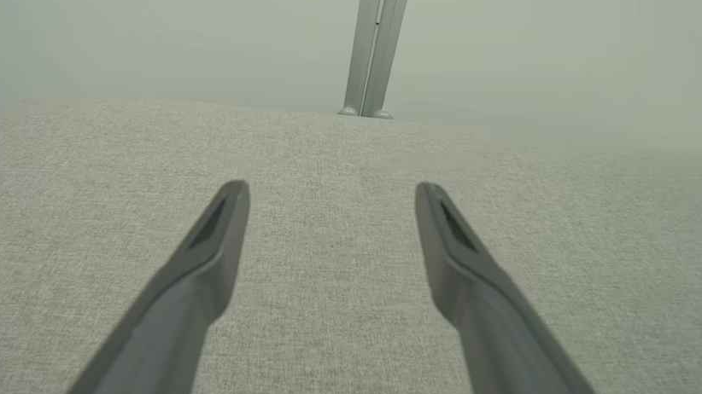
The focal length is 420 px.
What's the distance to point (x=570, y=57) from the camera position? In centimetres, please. Estimated at 73.7cm.
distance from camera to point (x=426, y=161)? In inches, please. Somewhere near 14.7in.
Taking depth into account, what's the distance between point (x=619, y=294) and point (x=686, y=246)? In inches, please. Approximately 4.1in.
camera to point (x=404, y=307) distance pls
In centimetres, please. Looks like 24.1cm.
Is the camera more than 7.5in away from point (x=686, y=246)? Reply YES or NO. YES
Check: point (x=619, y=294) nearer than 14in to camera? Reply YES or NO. YES
